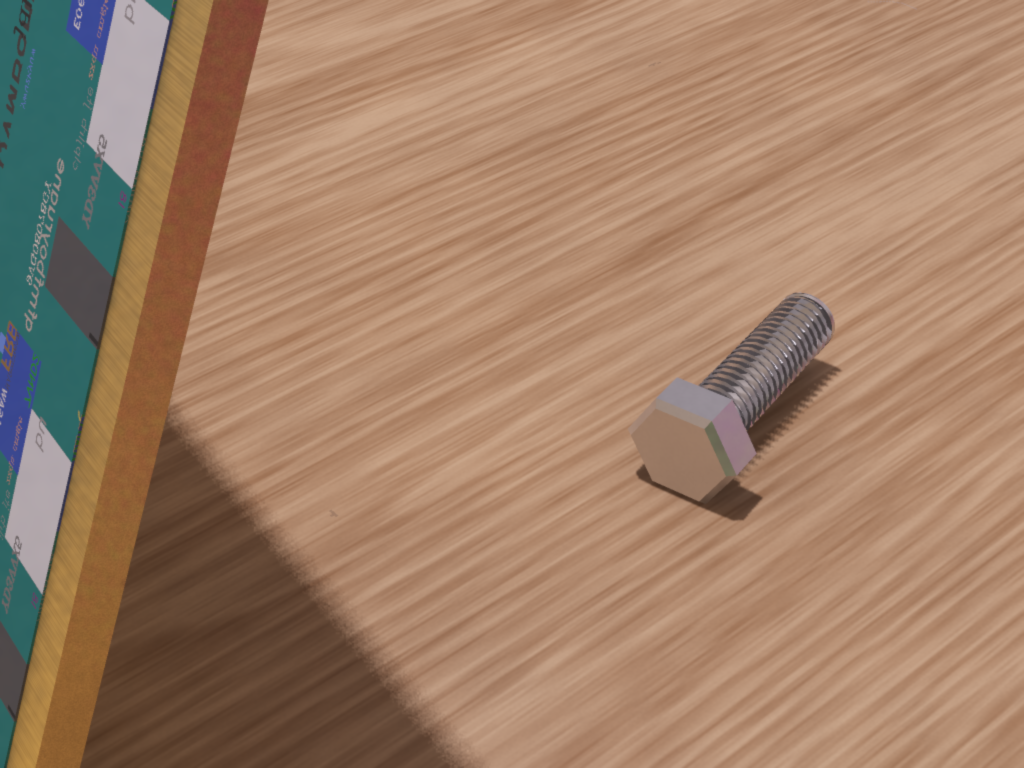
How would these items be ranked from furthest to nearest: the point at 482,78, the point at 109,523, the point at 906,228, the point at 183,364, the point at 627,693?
the point at 482,78 > the point at 906,228 > the point at 183,364 > the point at 627,693 > the point at 109,523

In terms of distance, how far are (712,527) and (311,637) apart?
9.4 centimetres

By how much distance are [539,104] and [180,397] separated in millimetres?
173

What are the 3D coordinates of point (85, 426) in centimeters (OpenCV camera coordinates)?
(-6.4, 0.6, 24.4)

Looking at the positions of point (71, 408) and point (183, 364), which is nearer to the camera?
point (71, 408)

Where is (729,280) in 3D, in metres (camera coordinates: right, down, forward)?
(0.059, -0.028, 0.446)

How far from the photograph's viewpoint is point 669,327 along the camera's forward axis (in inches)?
16.93

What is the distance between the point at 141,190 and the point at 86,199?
0.64 inches

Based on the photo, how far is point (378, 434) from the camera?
0.40m

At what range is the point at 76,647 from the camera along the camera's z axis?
254 mm

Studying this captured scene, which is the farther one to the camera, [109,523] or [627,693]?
[627,693]

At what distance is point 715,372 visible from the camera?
0.39 metres

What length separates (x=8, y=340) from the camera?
0.862 feet

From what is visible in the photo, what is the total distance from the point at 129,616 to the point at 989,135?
0.994 feet

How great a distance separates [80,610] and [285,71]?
0.33 metres

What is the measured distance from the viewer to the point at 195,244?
0.23m

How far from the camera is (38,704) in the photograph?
26.1 centimetres

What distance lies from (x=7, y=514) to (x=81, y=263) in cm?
5.0

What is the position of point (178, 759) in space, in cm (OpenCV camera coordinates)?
(-6.6, 7.4, 32.2)

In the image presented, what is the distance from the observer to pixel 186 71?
0.22 m

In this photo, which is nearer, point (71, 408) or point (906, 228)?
point (71, 408)

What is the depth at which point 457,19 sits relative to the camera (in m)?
0.57

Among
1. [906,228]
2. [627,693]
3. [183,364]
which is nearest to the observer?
[627,693]
